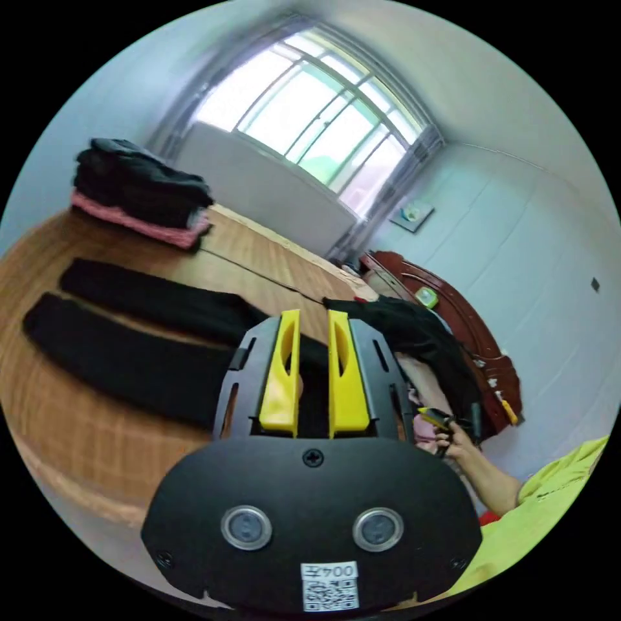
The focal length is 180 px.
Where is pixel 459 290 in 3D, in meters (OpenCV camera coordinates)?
(1.360, -0.239, 1.361)

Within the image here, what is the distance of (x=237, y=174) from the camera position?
1.464 metres

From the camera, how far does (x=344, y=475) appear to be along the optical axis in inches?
1.60

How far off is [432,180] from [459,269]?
1.472 m

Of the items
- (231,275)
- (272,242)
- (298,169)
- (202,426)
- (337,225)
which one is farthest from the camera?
(337,225)

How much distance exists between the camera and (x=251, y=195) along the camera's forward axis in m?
1.664

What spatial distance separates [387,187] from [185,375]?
2855 millimetres

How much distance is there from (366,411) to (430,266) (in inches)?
81.97

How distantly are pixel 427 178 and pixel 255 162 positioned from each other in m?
2.260

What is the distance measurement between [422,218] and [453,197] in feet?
1.667

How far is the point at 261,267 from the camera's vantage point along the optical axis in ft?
2.476

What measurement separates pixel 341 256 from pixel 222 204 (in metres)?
1.697

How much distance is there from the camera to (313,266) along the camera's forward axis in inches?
52.43

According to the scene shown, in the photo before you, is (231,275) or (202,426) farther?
(231,275)

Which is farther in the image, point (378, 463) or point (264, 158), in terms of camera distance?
point (264, 158)

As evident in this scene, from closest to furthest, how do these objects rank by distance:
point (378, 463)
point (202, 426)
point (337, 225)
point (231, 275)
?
point (378, 463), point (202, 426), point (231, 275), point (337, 225)

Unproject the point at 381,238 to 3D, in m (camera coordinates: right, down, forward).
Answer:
(0.968, -1.096, 2.323)

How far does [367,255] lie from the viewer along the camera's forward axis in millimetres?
2217

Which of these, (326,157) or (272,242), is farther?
(326,157)

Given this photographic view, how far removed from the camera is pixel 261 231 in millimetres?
1192

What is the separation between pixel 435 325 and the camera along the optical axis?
727 mm

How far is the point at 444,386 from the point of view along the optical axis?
1.951 ft

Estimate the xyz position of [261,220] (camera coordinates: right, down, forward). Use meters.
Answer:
(-0.604, -1.117, 1.902)
